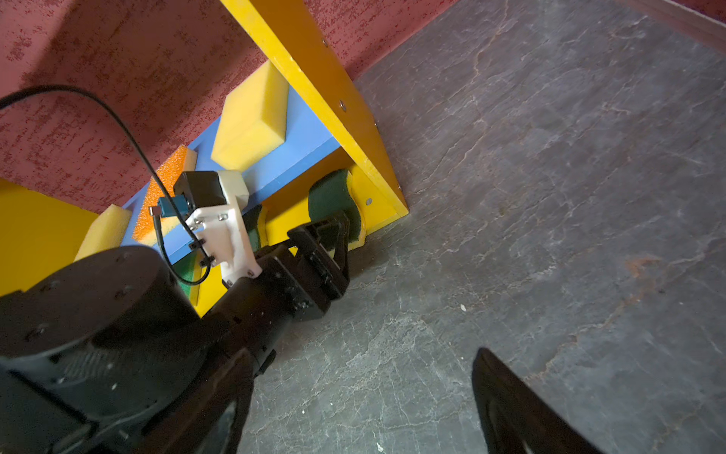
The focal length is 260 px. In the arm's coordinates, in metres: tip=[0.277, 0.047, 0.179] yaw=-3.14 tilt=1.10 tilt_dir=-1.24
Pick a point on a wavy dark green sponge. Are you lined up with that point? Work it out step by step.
Wavy dark green sponge: at (327, 196)
Spot straight below the gripper: (463, 381)
Error right in the picture ≈ -0.128 m
Error up in the picture ≈ 0.200 m
Picture right, in the arm's axes = (cos(yaw), sin(yaw)) = (cos(-3.14), sin(-3.14)) = (-1.000, -0.002)
Picture up, in the arm's axes = (-sin(yaw), cos(yaw)) = (0.002, -1.000)
Move = error right × picture right + error up × picture up = -0.128 × (-1.000, -0.002) + 0.200 × (0.002, -1.000) = (0.128, -0.200) m
Goal = tip + move = (0.277, 0.047) + (0.128, -0.200) = (0.405, -0.153) m
Length of the move = √(0.128² + (-0.200)²) = 0.237 m
Lined up (within 0.02 m)? 0.237 ≥ 0.02, so no
